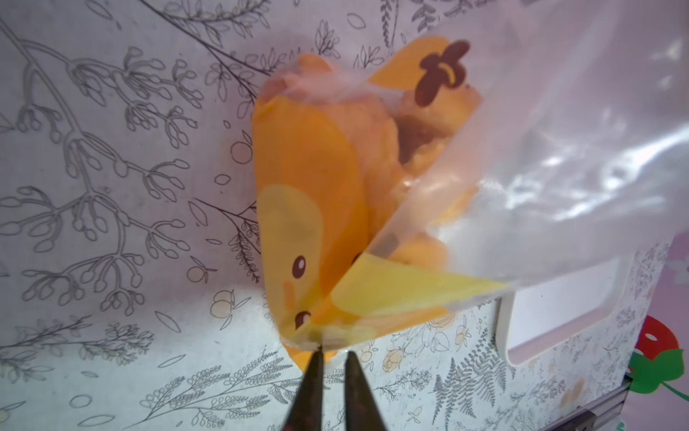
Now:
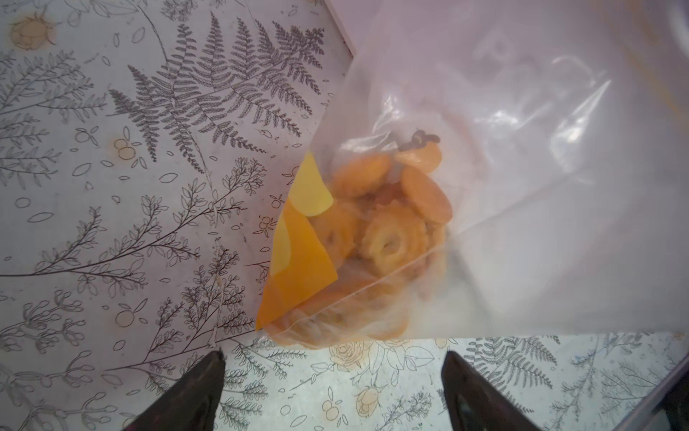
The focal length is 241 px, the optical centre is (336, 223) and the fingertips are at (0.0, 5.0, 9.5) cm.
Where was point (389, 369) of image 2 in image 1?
[419, 342]
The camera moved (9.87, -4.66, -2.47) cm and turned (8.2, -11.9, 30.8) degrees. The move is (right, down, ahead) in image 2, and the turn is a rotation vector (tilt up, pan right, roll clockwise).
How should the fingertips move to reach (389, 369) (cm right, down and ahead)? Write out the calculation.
Match in image 1: (419, 342)
Lens distortion: small
Without the rotation = (419, 342) rotated by (-8.2, 11.9, -30.8) degrees = (560, 317)
Parallax in x = 560 - 389 = 171 px
Pixels from centre = 560 - 336 = 224 px
Depth = (focal length * move right - pixels from centre * move ahead) / parallax = (241 * 9.87 - 224 * (-2.47)) / 171 = (2378.67 - (-553.28)) / 171 = 2931.95 / 171 = 17.1 cm
Right of the camera: about 3.8 cm
Down from the camera: about 9.7 cm
Offset = (right, down, depth) - fingertips = (3.8, 9.7, 17.1) - (0.0, 5.0, 9.5) = (3.8, 4.7, 7.6) cm
Between the fingers? no
